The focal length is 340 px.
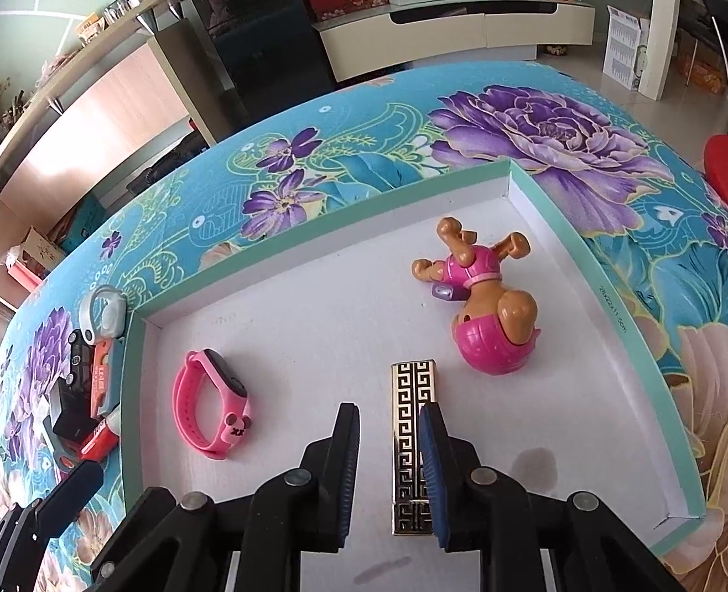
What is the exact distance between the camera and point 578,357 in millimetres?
146

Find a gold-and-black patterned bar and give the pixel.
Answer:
(412, 400)

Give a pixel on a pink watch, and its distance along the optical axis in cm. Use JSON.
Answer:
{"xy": [213, 405], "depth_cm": 18.9}

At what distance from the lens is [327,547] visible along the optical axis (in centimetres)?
6.1

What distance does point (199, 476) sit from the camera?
0.167 meters

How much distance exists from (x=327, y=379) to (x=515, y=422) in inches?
3.92

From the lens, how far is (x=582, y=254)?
0.150 meters

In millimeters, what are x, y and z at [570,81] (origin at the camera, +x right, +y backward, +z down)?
(239, -292, -267)

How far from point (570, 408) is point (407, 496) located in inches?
3.47

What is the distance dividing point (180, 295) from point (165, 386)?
0.066 m

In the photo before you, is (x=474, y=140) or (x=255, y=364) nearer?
(x=255, y=364)

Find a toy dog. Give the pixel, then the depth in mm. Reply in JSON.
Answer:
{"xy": [484, 300], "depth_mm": 139}

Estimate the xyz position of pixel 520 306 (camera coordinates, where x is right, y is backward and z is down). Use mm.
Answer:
(63, -126, 4)

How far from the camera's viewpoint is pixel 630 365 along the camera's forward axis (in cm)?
12.5

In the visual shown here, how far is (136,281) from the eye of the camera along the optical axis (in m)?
0.283

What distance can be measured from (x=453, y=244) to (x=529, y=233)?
0.239 ft

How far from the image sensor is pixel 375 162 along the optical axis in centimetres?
26.4

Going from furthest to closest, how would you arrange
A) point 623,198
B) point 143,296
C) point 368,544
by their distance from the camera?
1. point 143,296
2. point 623,198
3. point 368,544

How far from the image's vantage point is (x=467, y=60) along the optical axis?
3.766 feet

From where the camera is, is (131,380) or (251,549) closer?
(251,549)
